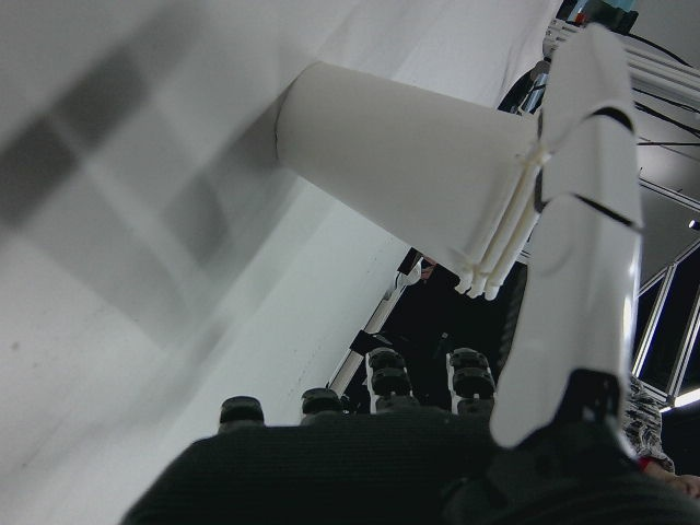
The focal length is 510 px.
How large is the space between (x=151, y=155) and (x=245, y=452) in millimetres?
113

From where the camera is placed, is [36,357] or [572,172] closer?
[572,172]

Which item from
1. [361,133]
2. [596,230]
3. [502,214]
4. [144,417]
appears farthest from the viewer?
[144,417]

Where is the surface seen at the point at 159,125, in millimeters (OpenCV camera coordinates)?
(-61, -45, 161)

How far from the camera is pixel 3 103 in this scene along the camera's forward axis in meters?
0.11

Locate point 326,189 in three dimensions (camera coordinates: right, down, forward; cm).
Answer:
(-1.1, -3.5, 23.3)

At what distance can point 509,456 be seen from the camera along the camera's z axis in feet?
0.25

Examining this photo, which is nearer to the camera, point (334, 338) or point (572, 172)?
point (572, 172)

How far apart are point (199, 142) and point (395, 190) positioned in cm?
7.5

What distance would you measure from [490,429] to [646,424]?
148.5cm

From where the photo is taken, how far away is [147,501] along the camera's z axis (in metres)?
0.08

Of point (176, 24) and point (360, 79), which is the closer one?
point (176, 24)

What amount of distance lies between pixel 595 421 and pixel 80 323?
0.16 m

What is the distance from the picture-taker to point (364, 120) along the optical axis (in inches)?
7.91

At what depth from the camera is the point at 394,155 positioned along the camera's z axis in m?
0.19

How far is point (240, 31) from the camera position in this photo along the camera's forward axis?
0.17 m

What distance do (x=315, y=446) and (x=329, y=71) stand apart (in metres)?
0.18

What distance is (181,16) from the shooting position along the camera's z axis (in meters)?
0.15

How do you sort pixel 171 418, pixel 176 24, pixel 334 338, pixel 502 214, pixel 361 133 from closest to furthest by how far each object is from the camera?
pixel 176 24 → pixel 502 214 → pixel 361 133 → pixel 171 418 → pixel 334 338

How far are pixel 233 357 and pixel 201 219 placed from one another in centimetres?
12.5

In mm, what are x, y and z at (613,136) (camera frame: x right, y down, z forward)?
(45, -22, 88)

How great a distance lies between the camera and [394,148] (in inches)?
7.62

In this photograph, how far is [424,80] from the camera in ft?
1.30
